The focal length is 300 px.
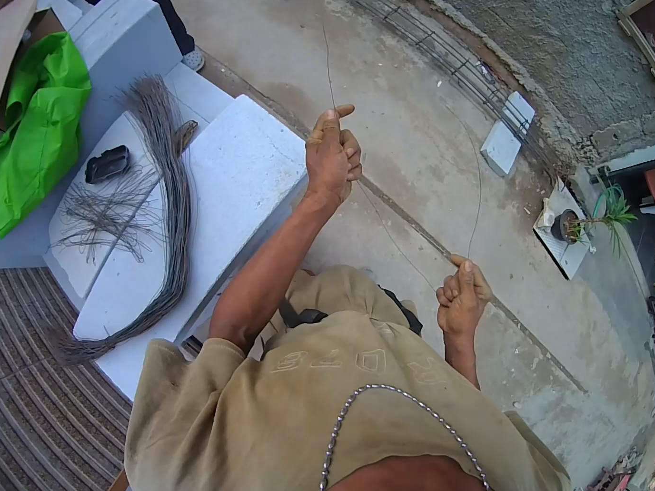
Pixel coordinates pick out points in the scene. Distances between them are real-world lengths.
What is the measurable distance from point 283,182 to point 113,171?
13.36 inches

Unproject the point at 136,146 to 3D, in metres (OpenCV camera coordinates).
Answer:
(-0.357, -0.175, 0.434)

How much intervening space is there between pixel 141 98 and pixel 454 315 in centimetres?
65.8

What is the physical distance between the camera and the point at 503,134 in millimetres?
1395

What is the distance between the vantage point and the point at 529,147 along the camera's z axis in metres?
1.487

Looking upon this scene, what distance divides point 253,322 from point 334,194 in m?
0.188

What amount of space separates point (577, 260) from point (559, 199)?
18.94 inches

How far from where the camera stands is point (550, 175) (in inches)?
59.37

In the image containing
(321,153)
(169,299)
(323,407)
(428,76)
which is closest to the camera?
(323,407)

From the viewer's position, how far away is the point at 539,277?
59.61 inches

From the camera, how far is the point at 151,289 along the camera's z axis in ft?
1.389

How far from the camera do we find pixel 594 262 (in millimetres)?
1484

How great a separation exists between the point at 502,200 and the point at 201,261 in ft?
5.357

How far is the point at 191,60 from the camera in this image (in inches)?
46.96

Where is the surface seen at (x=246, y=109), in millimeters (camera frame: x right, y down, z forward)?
(-150, -240, 471)

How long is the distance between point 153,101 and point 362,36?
1.436 m

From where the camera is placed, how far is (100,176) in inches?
17.49

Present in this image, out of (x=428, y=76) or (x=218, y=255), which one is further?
(x=428, y=76)

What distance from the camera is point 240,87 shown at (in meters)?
1.327

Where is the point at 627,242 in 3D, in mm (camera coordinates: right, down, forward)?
(2392, -2, 1421)

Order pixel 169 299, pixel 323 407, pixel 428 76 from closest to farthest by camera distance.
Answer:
pixel 323 407
pixel 169 299
pixel 428 76

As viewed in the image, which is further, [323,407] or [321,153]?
[321,153]

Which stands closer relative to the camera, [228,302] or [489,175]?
[228,302]
